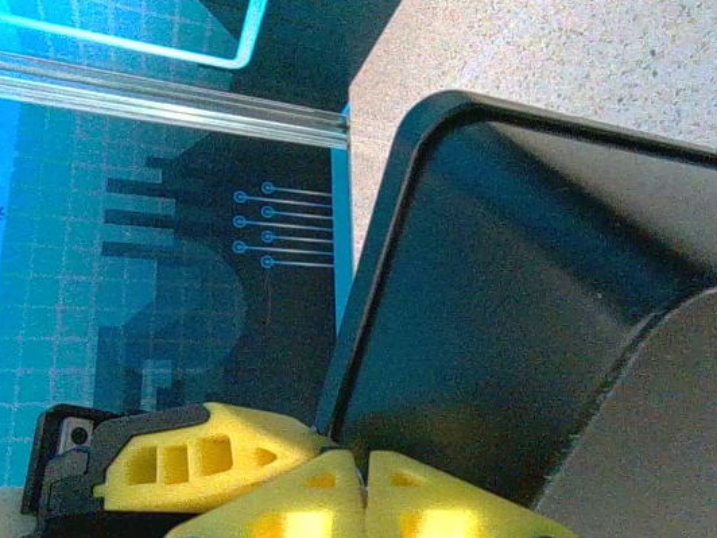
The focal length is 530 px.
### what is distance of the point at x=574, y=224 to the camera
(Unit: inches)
The point at x=574, y=224 sits about 3.6 inches away.

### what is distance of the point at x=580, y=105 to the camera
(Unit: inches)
The point at x=580, y=105 sits about 12.6 inches away.

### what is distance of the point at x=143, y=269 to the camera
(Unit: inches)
The point at x=143, y=269 sits about 26.4 inches away.

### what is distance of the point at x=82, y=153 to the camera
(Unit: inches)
The point at x=82, y=153 sits about 26.9 inches away.

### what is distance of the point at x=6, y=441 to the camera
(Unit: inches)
The point at x=6, y=441 sits about 22.3 inches away.

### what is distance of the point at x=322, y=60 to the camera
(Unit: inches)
The point at x=322, y=60 sits about 26.9 inches away.

